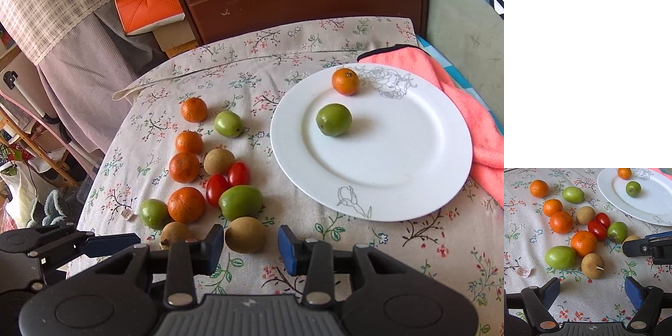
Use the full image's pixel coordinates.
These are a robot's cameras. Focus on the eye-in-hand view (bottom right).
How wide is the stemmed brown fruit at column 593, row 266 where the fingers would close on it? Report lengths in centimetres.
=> 2.6 centimetres.
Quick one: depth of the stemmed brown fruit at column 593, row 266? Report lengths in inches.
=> 6.4 inches.
